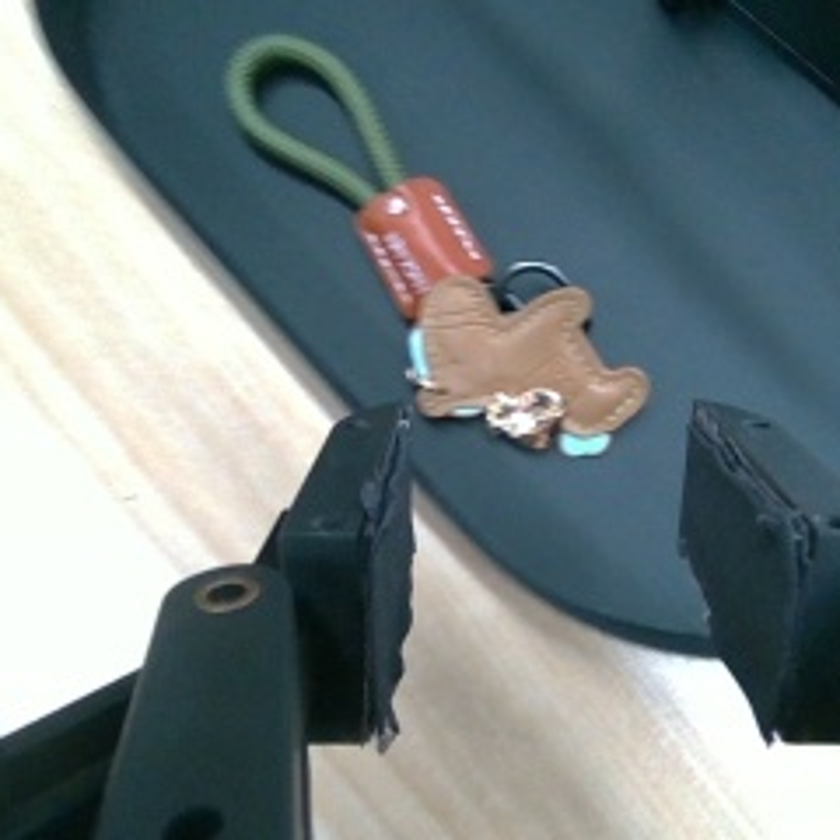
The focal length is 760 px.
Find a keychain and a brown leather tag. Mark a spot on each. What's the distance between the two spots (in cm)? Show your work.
Keychain: at (509, 369), depth ≈ 18.5 cm
Brown leather tag: at (421, 243), depth ≈ 19.5 cm
Offset in the image plane ≈ 4.0 cm
Depth offset = 19.5 − 18.5 = 1.0 cm
Distance = √(offset in the image plane² + depth offset²) = √(4.0² + 1.0²) = 4.1 cm
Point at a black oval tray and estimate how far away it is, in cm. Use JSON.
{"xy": [747, 159], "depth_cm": 20.1}
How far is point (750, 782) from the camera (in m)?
0.174
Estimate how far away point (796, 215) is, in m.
0.197
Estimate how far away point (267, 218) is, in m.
0.210
